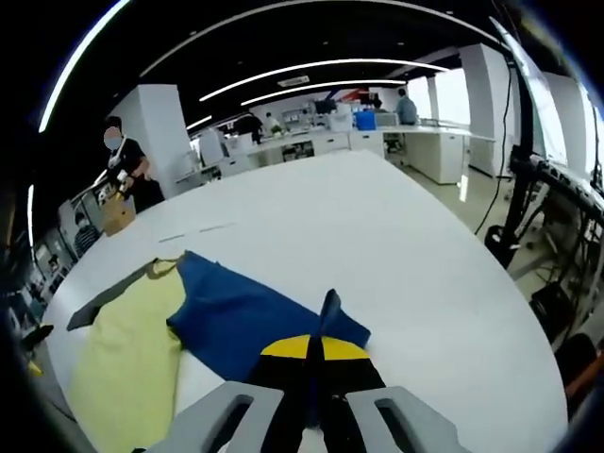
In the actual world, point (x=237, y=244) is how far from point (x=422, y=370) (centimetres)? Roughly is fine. 34 cm
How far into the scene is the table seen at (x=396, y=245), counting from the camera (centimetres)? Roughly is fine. 27 cm
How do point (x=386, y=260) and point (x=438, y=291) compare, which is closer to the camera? point (x=438, y=291)
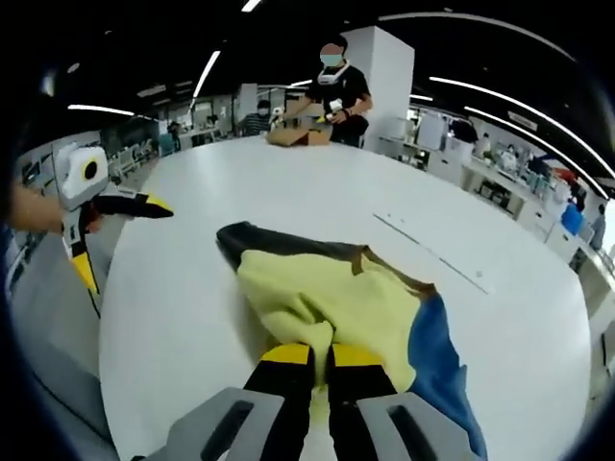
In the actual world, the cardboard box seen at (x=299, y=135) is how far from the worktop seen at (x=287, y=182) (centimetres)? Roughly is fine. 66 cm
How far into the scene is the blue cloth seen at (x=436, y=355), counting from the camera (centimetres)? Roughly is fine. 16 cm
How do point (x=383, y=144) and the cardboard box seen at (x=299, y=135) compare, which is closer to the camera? the cardboard box seen at (x=299, y=135)
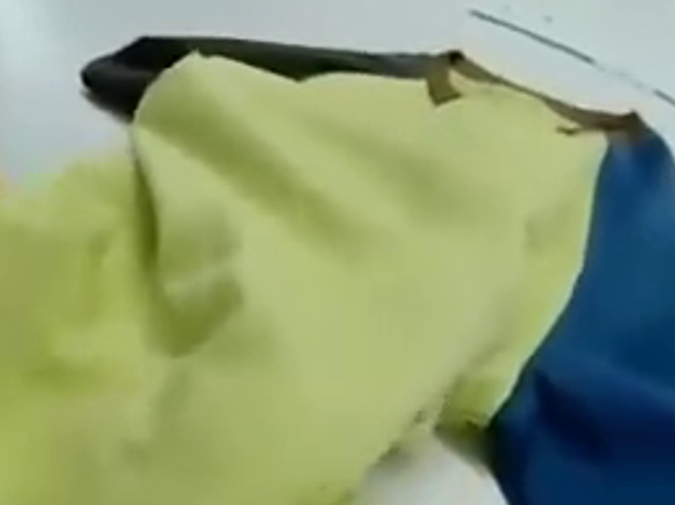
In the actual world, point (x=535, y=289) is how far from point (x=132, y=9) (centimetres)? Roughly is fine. 48 cm
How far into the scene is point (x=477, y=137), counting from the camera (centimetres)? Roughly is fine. 22 cm
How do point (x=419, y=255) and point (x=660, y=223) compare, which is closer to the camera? point (x=419, y=255)
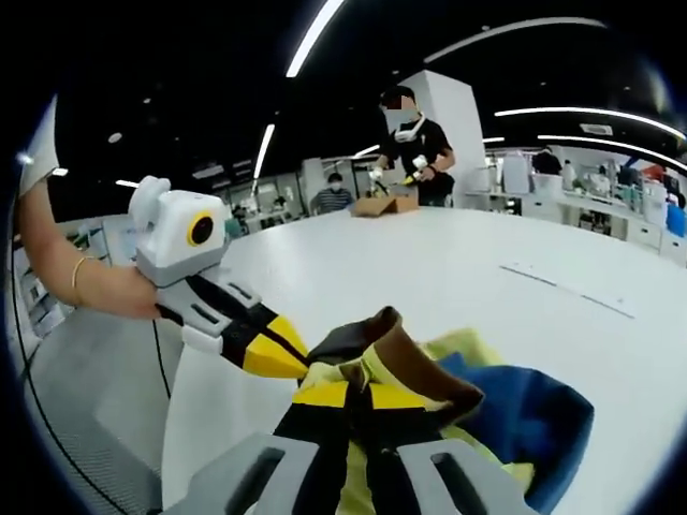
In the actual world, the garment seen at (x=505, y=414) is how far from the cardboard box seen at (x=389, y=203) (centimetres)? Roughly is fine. 113 cm
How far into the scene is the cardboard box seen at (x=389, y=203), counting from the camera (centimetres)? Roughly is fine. 113 cm
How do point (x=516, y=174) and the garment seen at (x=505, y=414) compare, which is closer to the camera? the garment seen at (x=505, y=414)
